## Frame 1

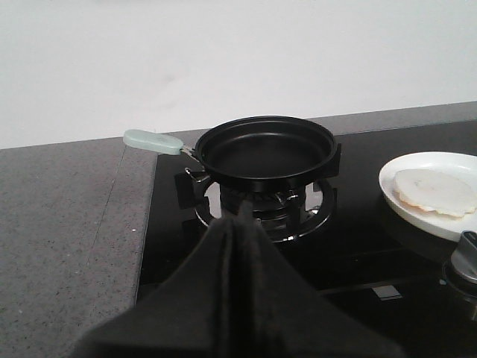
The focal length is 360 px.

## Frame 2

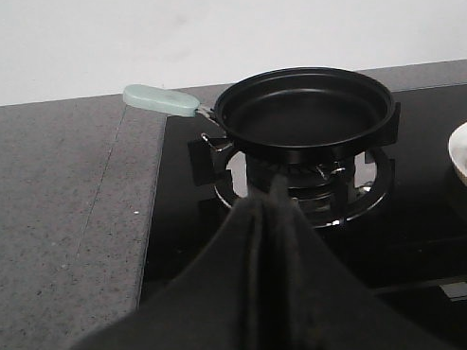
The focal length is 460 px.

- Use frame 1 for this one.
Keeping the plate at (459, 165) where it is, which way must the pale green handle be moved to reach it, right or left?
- right
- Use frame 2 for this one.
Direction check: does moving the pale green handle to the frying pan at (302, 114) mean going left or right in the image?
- right
